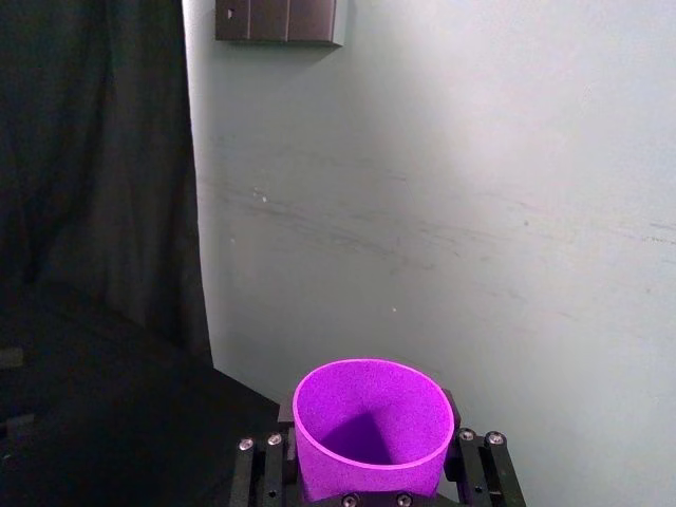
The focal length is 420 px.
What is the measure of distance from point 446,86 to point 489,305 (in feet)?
1.153

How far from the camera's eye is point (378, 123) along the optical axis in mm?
701

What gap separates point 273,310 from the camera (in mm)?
931

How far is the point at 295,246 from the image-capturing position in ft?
2.800

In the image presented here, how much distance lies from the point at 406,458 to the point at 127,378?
0.520m

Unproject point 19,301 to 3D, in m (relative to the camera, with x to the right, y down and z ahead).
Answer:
(-0.555, 0.083, 0.719)

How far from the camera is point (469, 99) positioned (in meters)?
0.618

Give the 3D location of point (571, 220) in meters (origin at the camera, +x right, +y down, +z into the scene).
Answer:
(0.330, -0.048, 0.582)

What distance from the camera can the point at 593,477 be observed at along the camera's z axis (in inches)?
25.58

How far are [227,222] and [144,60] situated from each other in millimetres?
356

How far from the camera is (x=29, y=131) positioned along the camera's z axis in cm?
71.2

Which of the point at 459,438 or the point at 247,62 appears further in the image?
the point at 247,62

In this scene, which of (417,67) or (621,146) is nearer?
(621,146)

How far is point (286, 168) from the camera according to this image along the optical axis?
820mm

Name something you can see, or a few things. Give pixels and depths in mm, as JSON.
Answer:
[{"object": "cup", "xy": [369, 428], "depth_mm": 159}, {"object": "dark curtain", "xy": [96, 180], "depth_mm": 824}]

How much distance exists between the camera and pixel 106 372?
1.866ft

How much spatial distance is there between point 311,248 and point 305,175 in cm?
14.4

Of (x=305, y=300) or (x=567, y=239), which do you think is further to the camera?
(x=305, y=300)
